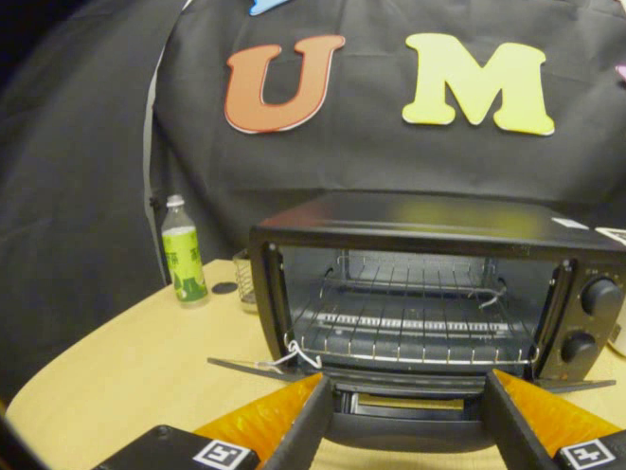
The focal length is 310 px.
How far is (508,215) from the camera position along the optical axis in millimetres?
274

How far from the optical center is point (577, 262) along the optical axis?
17.2 cm

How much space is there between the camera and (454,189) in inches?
23.17

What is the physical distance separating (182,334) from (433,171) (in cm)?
58.7

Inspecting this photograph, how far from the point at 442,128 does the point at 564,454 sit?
0.68 meters

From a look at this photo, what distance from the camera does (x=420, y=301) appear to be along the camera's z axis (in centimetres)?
38.7

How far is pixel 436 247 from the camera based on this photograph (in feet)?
0.69

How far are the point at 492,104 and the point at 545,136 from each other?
0.474 feet

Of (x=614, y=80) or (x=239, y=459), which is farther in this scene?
(x=614, y=80)

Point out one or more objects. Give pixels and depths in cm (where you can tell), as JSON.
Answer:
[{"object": "green-labelled bottle", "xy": [184, 251], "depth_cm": 49.3}, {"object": "small glass", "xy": [242, 280]}, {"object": "wire rack", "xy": [410, 327]}, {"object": "wooden table", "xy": [126, 380]}, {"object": "black toaster oven", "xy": [448, 227], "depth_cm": 22.4}]

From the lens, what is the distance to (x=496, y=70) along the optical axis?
0.55m

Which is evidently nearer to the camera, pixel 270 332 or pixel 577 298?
pixel 577 298

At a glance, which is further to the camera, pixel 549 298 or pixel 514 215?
pixel 514 215

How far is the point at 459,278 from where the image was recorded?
40.5 cm

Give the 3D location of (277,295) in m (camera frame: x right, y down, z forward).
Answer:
(-0.034, 0.060, 0.274)

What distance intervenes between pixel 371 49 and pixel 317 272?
0.63 meters

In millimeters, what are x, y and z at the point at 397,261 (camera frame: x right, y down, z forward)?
(120, 42, 432)

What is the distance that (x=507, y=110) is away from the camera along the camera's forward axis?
0.54m
